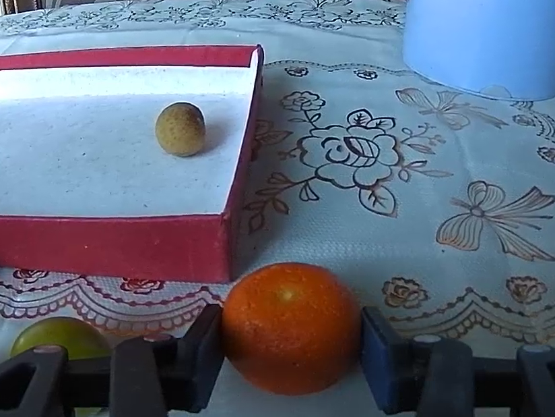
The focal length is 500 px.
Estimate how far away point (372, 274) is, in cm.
20.0
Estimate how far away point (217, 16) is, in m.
0.530
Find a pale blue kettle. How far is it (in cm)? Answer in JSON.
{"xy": [498, 7], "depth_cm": 33.3}
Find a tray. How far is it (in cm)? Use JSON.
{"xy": [49, 172], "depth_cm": 25.7}
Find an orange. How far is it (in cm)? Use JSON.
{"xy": [292, 324], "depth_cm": 12.3}
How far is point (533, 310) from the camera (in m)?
0.178
